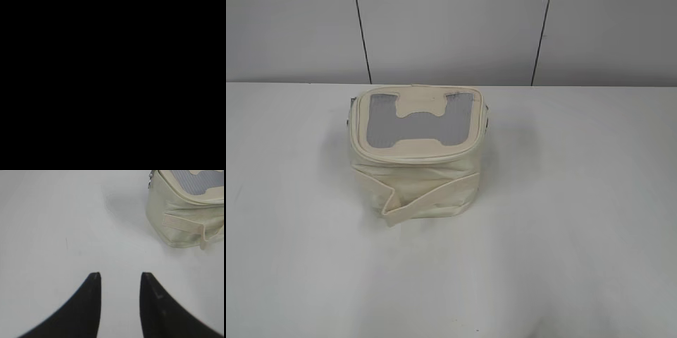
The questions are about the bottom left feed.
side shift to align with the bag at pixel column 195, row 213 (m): right by 0.14
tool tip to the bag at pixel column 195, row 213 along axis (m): 0.29
